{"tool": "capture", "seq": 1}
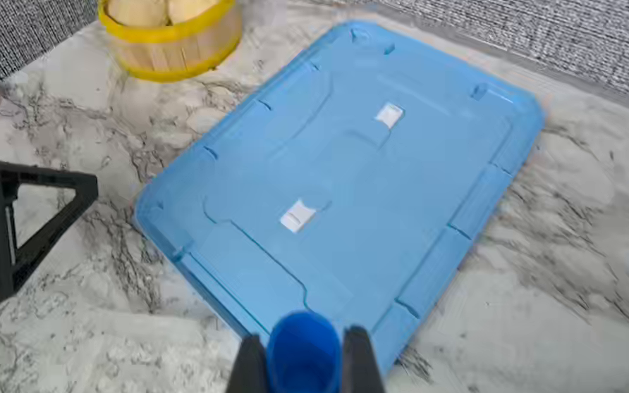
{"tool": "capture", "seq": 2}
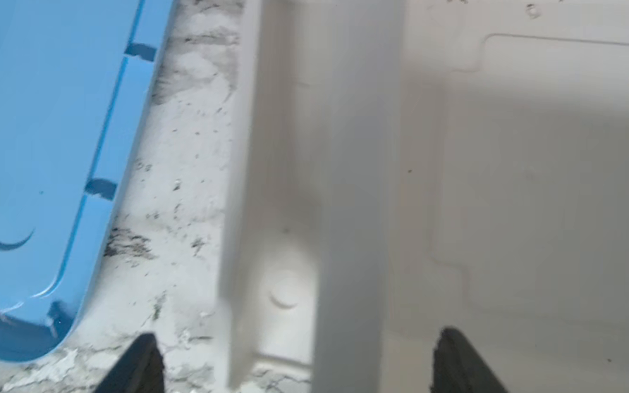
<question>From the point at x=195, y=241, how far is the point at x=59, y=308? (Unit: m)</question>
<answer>Around 0.084 m.</answer>
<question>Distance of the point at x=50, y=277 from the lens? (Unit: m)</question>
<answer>Around 0.272 m.</answer>
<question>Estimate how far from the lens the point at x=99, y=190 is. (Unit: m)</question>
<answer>Around 0.263 m.</answer>
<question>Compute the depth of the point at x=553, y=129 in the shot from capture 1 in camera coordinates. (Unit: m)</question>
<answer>Around 0.460 m.</answer>
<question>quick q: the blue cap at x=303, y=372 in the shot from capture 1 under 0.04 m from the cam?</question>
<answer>No.</answer>
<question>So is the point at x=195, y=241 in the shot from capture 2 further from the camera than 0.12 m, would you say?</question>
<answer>Yes.</answer>
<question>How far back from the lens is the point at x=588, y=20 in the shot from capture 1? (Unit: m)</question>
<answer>Around 0.481 m.</answer>
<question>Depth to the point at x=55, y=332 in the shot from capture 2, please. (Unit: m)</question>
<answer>Around 0.272 m.</answer>
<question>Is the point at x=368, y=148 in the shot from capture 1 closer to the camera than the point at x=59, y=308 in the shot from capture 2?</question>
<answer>No.</answer>
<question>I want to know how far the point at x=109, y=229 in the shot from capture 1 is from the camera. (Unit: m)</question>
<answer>Around 0.424 m.</answer>
